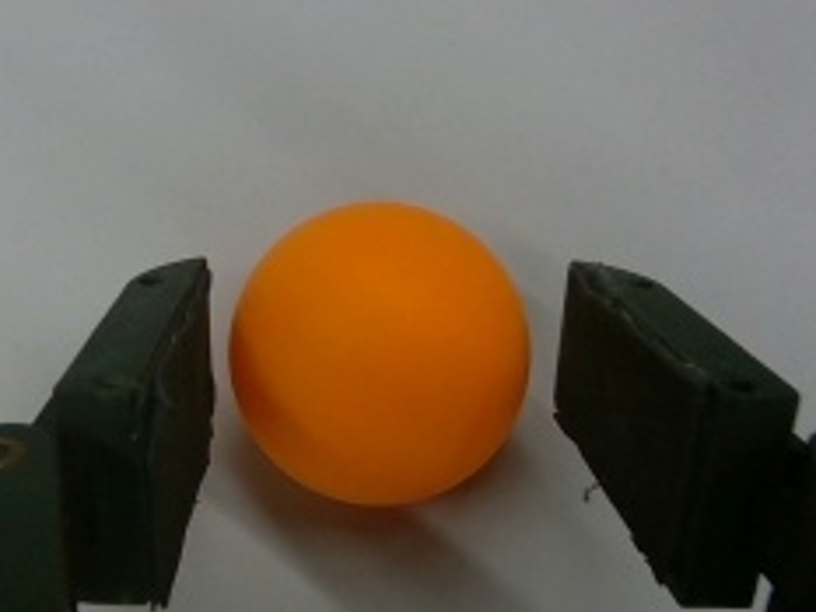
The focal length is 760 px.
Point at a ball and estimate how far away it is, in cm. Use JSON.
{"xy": [379, 354], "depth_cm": 7.8}
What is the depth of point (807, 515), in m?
0.063
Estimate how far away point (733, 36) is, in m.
0.150
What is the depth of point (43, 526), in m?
0.057
